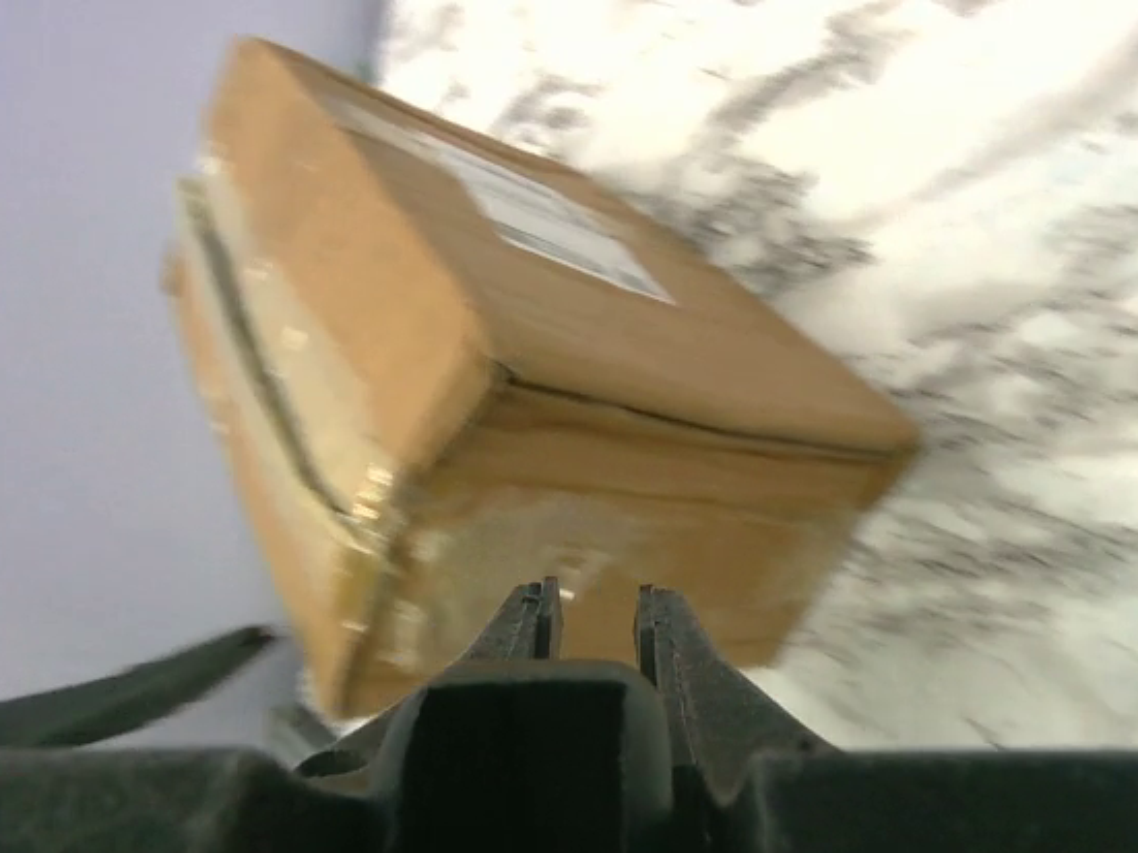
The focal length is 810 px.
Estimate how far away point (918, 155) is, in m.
0.338
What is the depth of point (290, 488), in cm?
23.9
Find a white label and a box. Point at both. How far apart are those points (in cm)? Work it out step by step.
White label: at (531, 215), depth ≈ 30.1 cm
Box: at (480, 383), depth ≈ 19.3 cm
Gap across the image ≈ 7.8 cm
Depth gap = 30.1 - 19.3 = 10.8 cm
Distance = √(gap across the image² + depth gap²) = √(7.8² + 10.8²) = 13.3 cm
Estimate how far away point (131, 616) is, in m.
0.715
